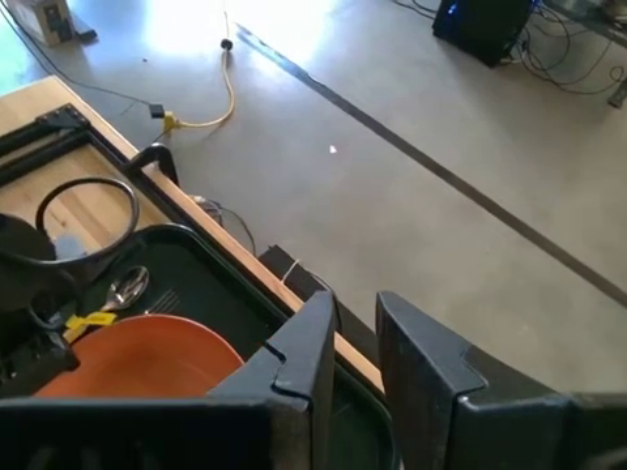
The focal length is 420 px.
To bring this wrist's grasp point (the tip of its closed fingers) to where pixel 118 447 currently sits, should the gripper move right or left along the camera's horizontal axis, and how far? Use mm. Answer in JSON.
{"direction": "left", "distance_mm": 28}

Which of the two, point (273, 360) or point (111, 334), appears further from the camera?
point (111, 334)

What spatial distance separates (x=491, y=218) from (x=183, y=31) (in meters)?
1.908

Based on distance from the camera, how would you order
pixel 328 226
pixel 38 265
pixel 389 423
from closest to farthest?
pixel 38 265 → pixel 389 423 → pixel 328 226

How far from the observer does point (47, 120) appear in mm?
676

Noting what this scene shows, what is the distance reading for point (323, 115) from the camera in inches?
82.92

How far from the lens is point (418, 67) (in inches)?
96.83

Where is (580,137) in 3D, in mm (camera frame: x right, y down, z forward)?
(1458, -532, 2270)

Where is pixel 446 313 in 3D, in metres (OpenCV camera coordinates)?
(0.493, 0.293, 1.562)

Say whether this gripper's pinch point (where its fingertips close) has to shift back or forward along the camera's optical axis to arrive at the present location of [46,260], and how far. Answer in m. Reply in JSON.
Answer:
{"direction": "forward", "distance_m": 0.213}

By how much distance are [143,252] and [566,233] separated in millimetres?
1874

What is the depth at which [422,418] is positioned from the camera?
73mm

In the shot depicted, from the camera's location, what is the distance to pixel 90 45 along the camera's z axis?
2.177 metres

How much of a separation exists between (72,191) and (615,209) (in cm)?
226.5

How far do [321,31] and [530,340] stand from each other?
6.666ft

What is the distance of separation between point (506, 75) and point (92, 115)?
2498 mm

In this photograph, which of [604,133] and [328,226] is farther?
[604,133]

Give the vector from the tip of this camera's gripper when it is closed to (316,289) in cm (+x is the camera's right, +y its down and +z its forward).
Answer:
(-0.4, 10.9, 88.9)

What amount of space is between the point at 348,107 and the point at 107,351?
1923 millimetres

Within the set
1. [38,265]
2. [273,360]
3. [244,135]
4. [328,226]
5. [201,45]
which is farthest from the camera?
[201,45]

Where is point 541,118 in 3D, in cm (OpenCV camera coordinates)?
(127.1, -65.2, 232.6)

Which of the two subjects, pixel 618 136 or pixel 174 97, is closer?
pixel 174 97

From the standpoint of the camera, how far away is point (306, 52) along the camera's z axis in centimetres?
238.9

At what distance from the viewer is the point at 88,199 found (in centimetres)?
63.0

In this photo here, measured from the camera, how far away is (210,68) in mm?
2192

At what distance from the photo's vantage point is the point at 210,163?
183.7cm

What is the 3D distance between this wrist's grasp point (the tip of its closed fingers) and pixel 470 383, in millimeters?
49
